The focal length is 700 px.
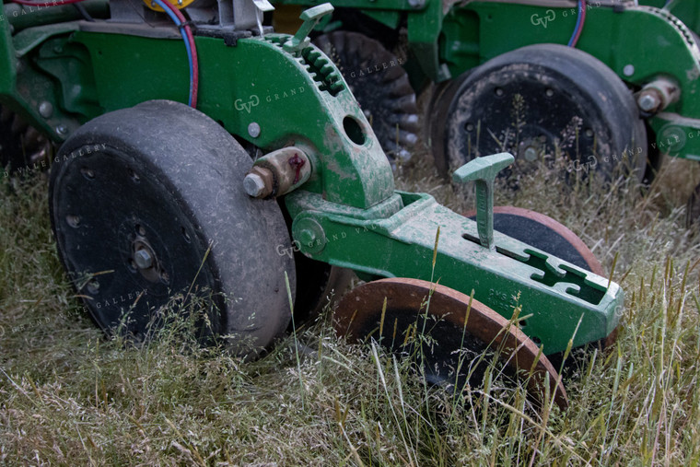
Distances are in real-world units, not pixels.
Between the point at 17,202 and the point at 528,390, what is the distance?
2373mm

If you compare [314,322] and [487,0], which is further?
[487,0]

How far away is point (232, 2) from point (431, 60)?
162 cm

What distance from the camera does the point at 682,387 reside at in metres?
1.89

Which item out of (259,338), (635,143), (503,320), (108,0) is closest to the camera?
(503,320)

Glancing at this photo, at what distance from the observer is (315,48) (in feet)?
6.99

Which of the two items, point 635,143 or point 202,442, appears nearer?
point 202,442

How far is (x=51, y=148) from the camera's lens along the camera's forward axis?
10.2 ft

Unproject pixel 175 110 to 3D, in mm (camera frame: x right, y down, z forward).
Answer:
(-531, -376, 2125)

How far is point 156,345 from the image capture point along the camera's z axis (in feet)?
6.71

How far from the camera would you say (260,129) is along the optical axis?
211cm

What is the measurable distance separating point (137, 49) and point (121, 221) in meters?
0.58

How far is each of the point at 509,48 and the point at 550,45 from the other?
0.32 m

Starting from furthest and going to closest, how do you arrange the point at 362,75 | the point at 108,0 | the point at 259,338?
the point at 362,75 → the point at 108,0 → the point at 259,338

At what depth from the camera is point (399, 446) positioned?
174 centimetres

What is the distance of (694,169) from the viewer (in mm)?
3721

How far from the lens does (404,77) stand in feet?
12.2

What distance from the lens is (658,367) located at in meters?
1.83

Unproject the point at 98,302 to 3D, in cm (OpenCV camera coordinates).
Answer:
(-85, 23, 235)

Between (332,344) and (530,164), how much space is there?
1829mm

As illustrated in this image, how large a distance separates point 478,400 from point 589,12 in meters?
2.33

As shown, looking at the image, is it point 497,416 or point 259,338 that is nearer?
point 497,416

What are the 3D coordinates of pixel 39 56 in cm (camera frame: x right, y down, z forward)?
(-110, -62, 246)
